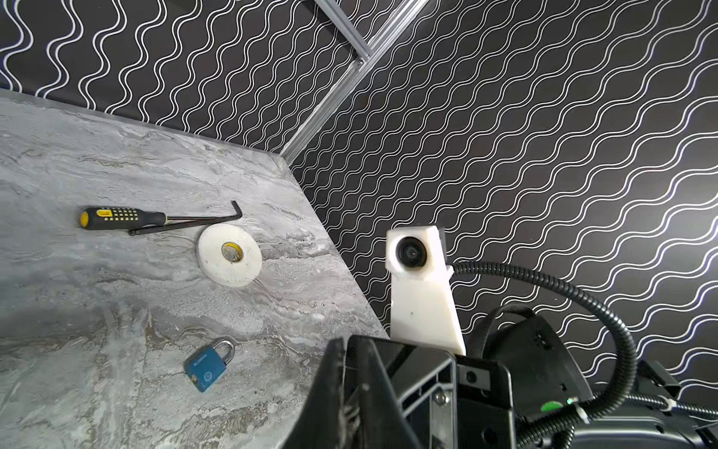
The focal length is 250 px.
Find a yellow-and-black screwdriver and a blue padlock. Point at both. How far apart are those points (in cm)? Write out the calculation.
Yellow-and-black screwdriver: pixel (98, 219), depth ≈ 31.9 cm
Blue padlock: pixel (205, 367), depth ≈ 32.2 cm
Offset across the image ≈ 22.3 cm
Depth offset = 32.2 - 31.9 = 0.3 cm
Straight-line distance = √(offset across the image² + depth offset²) = √(22.3² + 0.3²) = 22.3 cm
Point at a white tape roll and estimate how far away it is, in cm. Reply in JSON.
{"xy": [223, 240], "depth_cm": 45.9}
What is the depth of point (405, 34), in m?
0.68
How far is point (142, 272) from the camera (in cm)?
34.3
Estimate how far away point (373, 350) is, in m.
0.09
